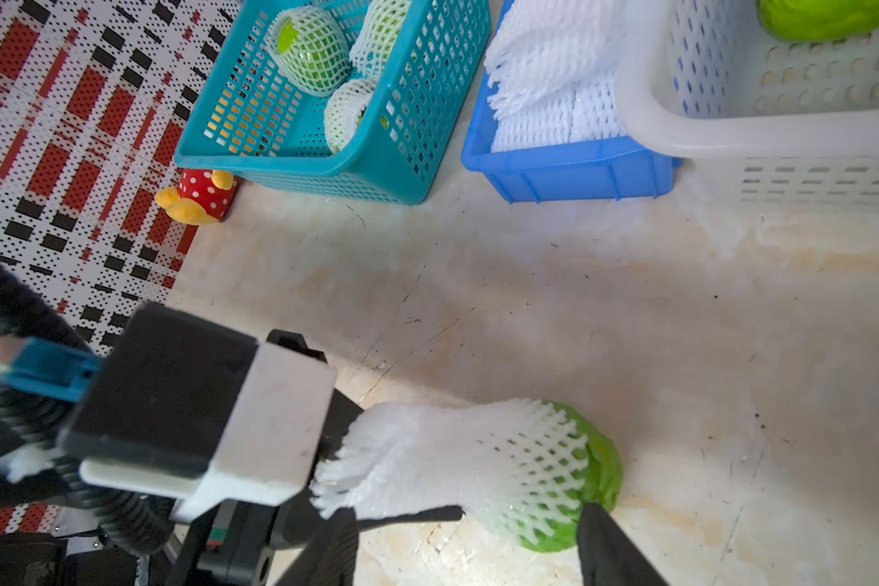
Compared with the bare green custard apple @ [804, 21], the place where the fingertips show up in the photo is lower.
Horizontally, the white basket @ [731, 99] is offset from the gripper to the right.
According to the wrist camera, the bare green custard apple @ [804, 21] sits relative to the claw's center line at 132 mm up.
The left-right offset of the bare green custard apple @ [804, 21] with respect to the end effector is 171 mm to the right.
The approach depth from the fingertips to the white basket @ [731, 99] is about 189 mm.
